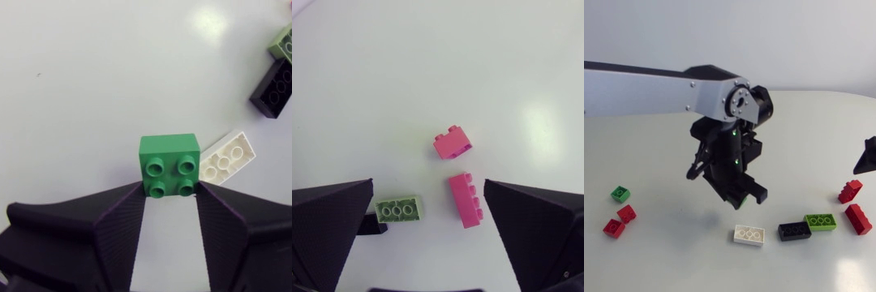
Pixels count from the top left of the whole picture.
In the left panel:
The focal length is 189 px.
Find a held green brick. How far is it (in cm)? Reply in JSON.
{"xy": [169, 162], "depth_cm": 10.1}
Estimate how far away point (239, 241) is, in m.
0.044
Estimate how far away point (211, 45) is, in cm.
17.7
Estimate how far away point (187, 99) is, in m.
0.182
